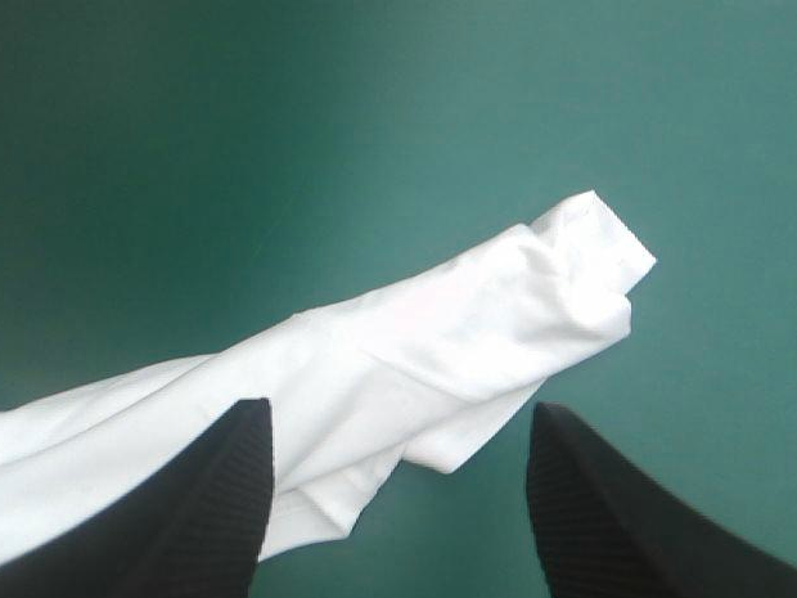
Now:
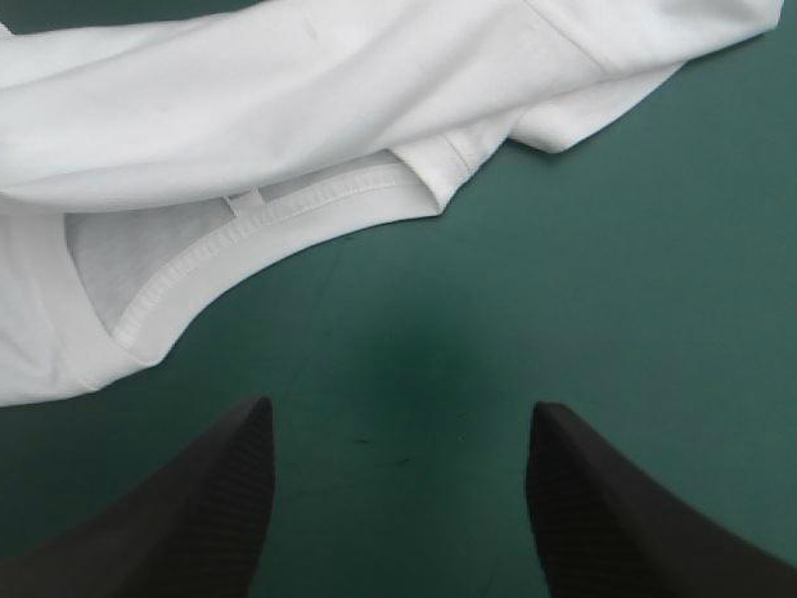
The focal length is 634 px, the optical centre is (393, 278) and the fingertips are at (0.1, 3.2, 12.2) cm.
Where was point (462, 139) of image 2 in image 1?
[356, 474]
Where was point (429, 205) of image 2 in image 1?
[336, 530]
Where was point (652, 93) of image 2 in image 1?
[525, 403]
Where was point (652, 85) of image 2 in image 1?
[522, 399]
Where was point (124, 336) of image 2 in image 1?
out of view
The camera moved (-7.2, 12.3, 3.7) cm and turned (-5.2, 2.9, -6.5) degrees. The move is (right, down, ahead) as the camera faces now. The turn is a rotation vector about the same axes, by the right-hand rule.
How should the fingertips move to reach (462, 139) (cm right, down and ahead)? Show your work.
In image 1: (356, 474)
Lens distortion: small
Corrected for the turn = (356, 474) rotated by (5.2, -2.9, 6.5) degrees = (307, 406)
Shift in y = 406 − 139 = 267 px
Pixels from centre = 406 − 278 = 128 px
Depth = (focal length × move down − pixels from centre × move ahead) / shift = (634 × 12.3 − 128 × 3.7) / 267 = (7798.2 − 473.6) / 267 = 7324.6 / 267 = 27.4 cm
Right of the camera = (x − centre x) × depth / focal length = (462 − 393) × 27.4 / 634 = 3.0 cm
Down from the camera = (y − centre y) × depth / focal length = (139 − 278) × 27.4 / 634 = -6.0 cm
Offset = (right, down, depth) − fingertips = (3.0, -6.0, 27.4) − (0.1, 3.2, 12.2) = (2.9, -9.2, 15.2) cm
If I closed now, would that point be between the fingertips? no
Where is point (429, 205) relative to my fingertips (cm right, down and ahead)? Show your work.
In image 1: (336, 530)
Lens distortion: small
Corrected for the turn = (336, 530) rotated by (5.2, -2.9, 6.5) degrees = (281, 458)
Shift in y = 458 − 205 = 253 px
Pixels from centre = 458 − 278 = 180 px
Depth = (focal length × move down − pixels from centre × move ahead) / shift = (634 × 12.3 − 180 × 3.7) / 253 = (7798.2 − 666) / 253 = 7132.2 / 253 = 28.2 cm
Right of the camera = (x − centre x) × depth / focal length = (429 − 393) × 28.2 / 634 = 1.6 cm
Down from the camera = (y − centre y) × depth / focal length = (205 − 278) × 28.2 / 634 = -3.2 cm
Offset = (right, down, depth) − fingertips = (1.6, -3.2, 28.2) − (0.1, 3.2, 12.2) = (1.5, -6.4, 16.0) cm
If I closed now, would that point be between the fingertips? no
